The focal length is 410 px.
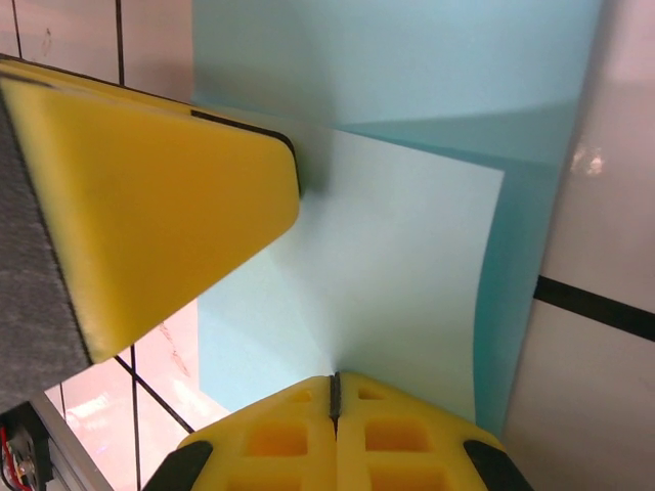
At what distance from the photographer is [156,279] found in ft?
0.180

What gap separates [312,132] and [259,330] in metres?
0.057

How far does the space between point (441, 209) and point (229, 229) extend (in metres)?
0.037

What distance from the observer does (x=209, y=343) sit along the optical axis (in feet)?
0.432

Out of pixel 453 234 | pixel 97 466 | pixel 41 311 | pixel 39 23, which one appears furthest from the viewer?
pixel 97 466

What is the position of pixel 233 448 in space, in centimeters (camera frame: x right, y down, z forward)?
(-1.4, 3.1, 6.2)

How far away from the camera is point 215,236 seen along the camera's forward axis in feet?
0.201

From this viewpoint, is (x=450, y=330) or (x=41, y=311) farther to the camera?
(x=450, y=330)

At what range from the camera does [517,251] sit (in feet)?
0.216

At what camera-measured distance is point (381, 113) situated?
0.251 feet

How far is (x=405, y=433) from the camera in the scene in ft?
0.232

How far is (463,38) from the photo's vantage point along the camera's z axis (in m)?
0.065

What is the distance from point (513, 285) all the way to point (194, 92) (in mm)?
95

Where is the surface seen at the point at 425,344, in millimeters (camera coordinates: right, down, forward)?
(20, 19, 80)

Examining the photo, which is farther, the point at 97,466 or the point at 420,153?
the point at 97,466

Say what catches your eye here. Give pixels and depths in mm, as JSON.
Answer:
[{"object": "sheet", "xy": [409, 256], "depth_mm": 79}]

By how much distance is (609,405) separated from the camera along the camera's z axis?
0.062 m
